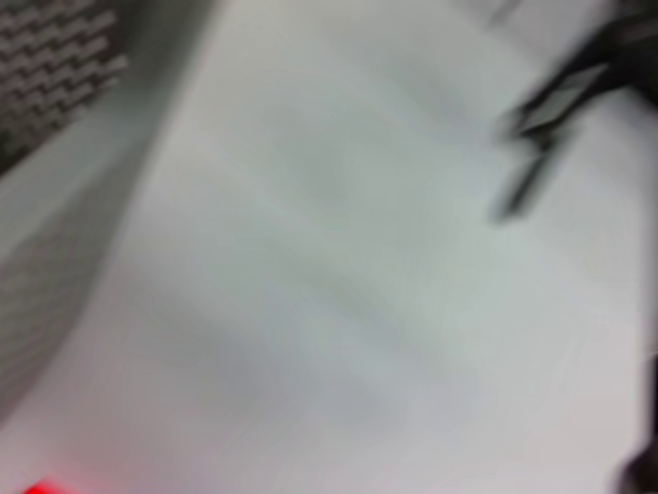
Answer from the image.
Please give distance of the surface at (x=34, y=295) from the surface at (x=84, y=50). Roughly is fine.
Straight line: 11 cm.
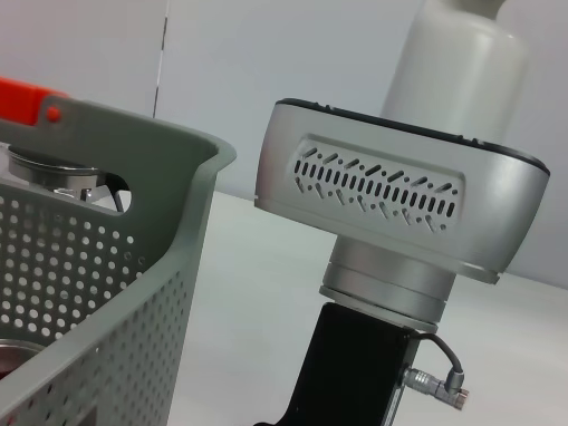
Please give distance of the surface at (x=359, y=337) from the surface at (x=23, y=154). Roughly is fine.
Straight line: 36 cm.
